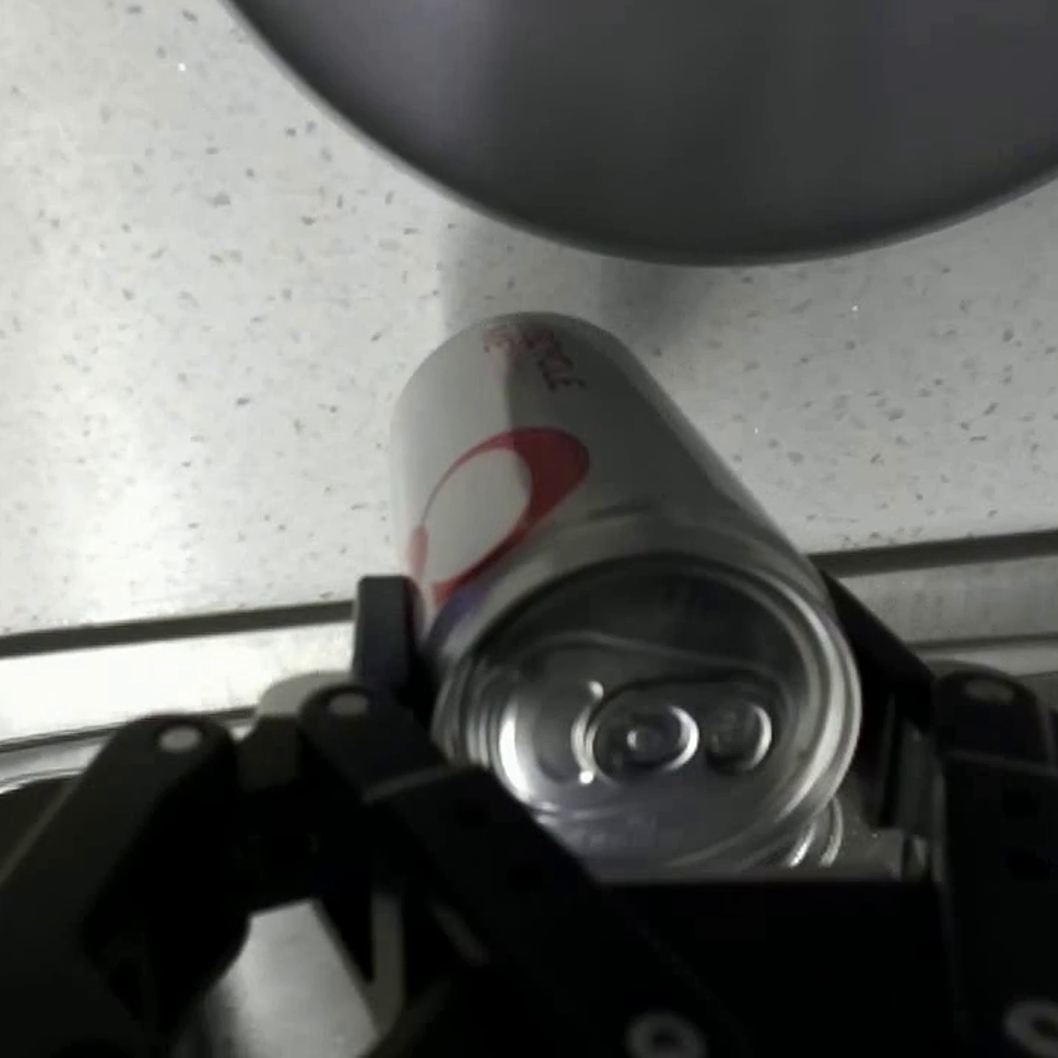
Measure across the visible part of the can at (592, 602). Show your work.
Physical size ≈ 5.0 cm
Endpoints: (422, 633), (809, 563)
Apparent size = √((809 - 422)² + (633 - 563)²) = 393 px
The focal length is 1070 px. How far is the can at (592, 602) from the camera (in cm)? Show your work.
Depth = focal length · physical size / apparent size = 1070 · 5.0 / 393 = 13.6 cm
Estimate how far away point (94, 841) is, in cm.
9.8
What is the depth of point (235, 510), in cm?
27.3
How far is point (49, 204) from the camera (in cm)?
23.8
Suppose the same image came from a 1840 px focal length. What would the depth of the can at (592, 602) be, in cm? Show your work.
Depth = focal length · physical size / apparent size = 1840 · 5.0 / 393 = 23.4 cm
